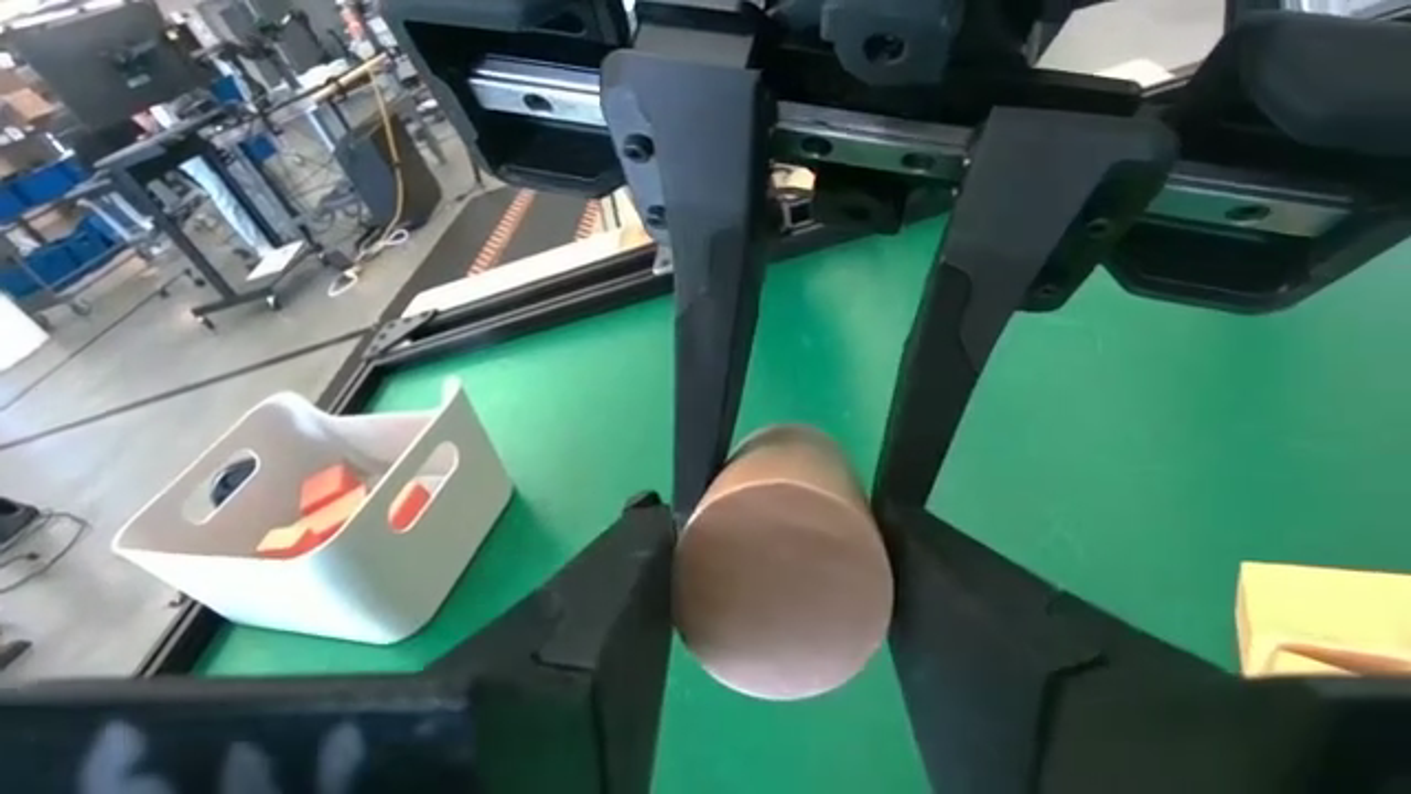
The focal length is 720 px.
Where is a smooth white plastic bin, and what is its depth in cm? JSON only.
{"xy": [360, 592], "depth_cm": 35.0}
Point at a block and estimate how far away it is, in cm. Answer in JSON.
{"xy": [336, 481], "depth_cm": 46.8}
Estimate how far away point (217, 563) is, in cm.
35.3
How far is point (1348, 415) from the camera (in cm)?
29.0
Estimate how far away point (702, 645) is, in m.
0.096
